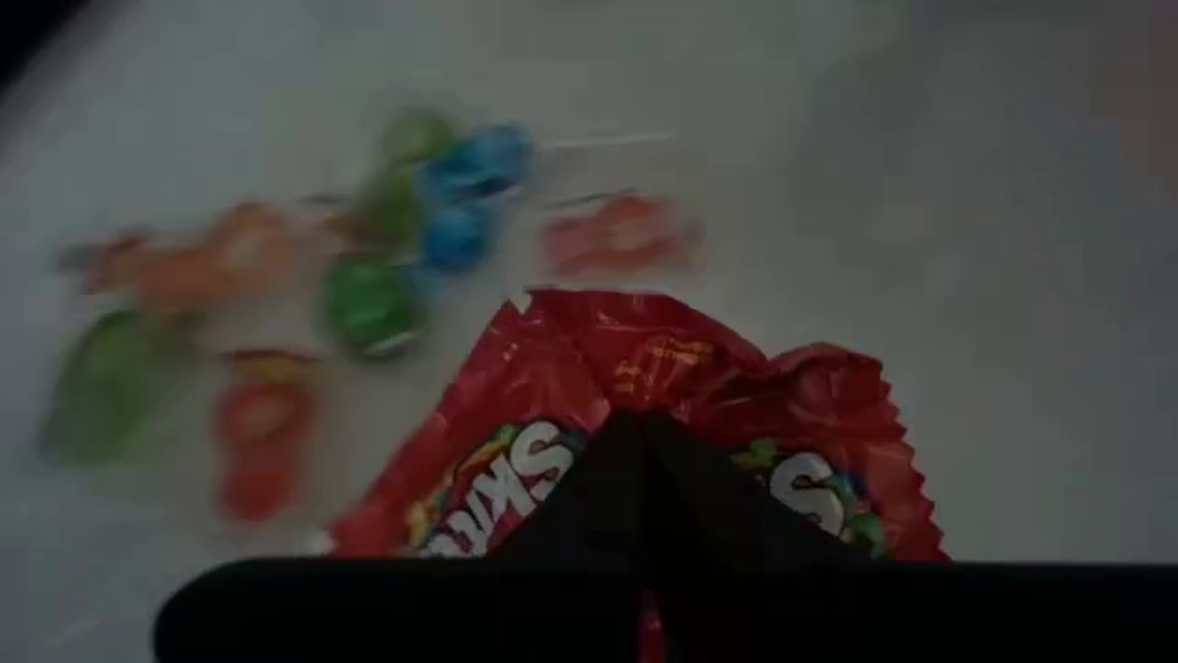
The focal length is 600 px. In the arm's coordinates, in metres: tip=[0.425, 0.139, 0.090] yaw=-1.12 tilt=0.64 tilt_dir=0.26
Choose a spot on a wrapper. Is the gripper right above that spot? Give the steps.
Wrapper: at (634, 398)
Going straight down, the gripper lands at: (589, 471)
Gap right in the picture ≈ -0.003 m
Gap up in the picture ≈ 0.007 m
Picture right, in the arm's axes = (cos(yaw), sin(yaw)) = (cos(-1.12), sin(-1.12)) = (0.436, -0.900)
Picture up, in the arm's axes = (-sin(yaw), cos(yaw)) = (0.900, 0.436)
Move = gap right · picture right + gap up · picture up = -0.003 · (0.436, -0.900) + 0.007 · (0.900, 0.436) = (0.005, 0.006) m
Target = tip + move = (0.425, 0.139) + (0.005, 0.006) = (0.430, 0.145) m
Distance to move = √(0.005² + 0.006²) = 0.008 m
Lined up (within 0.02 m)? 0.008 < 0.02, so yes
